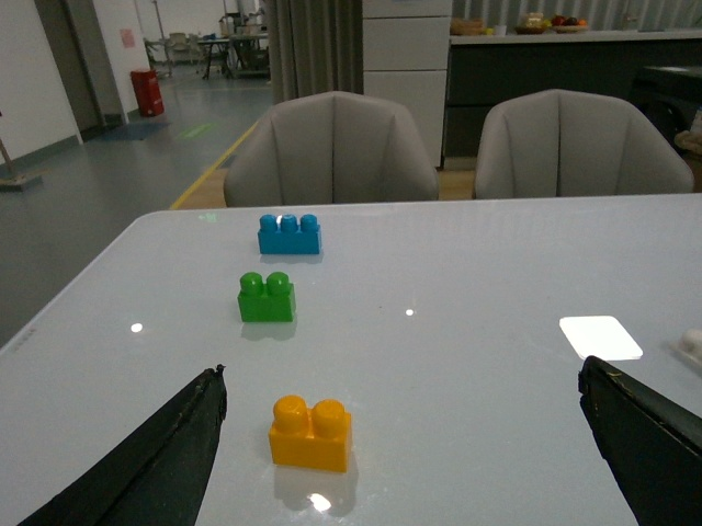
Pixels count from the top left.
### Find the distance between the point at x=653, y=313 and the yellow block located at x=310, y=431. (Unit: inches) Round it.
around 18 inches

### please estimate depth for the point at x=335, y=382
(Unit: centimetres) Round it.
around 46 centimetres

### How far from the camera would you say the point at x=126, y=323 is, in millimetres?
around 561 millimetres

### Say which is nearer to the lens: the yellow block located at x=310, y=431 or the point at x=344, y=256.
the yellow block located at x=310, y=431

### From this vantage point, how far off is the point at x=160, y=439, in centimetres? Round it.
around 7 centimetres

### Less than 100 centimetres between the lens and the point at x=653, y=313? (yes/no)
yes

